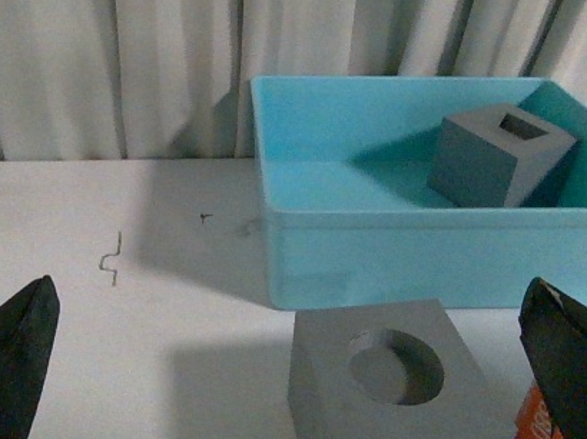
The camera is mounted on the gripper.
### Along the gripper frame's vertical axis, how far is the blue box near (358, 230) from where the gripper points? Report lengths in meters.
Down 0.166 meters

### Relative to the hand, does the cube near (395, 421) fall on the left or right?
Right

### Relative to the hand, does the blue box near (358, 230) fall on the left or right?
Right

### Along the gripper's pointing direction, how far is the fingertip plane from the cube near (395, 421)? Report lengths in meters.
0.098 meters

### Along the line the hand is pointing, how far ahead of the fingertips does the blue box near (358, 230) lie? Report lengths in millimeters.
239 millimeters

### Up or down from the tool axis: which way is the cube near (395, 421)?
Down

